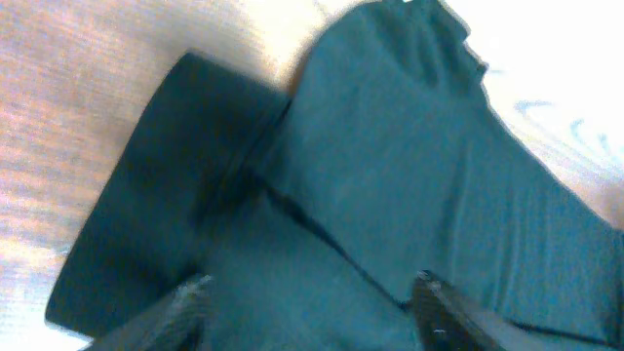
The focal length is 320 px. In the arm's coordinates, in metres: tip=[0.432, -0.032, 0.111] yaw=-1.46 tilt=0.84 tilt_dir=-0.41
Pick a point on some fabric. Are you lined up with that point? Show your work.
Fabric: at (324, 191)
Going straight down, the gripper lands at: (218, 269)
Gap right in the image: about 0.075 m
Gap up in the image: about 0.057 m
Image right, in the arm's axes = (cos(yaw), sin(yaw)) = (cos(-1.46), sin(-1.46)) = (0.111, -0.994)
Image up, in the arm's axes = (-sin(yaw), cos(yaw)) = (0.994, 0.111)
Move = gap right * image right + gap up * image up = 0.075 * (0.111, -0.994) + 0.057 * (0.994, 0.111) = (0.065, -0.068) m
Target = tip + move = (0.432, -0.032) + (0.065, -0.068) = (0.497, -0.100) m
Distance to move = sqrt(0.065^2 + (-0.068)^2) = 0.094 m
Lined up (within 0.02 m)? 0.094 >= 0.02, so no
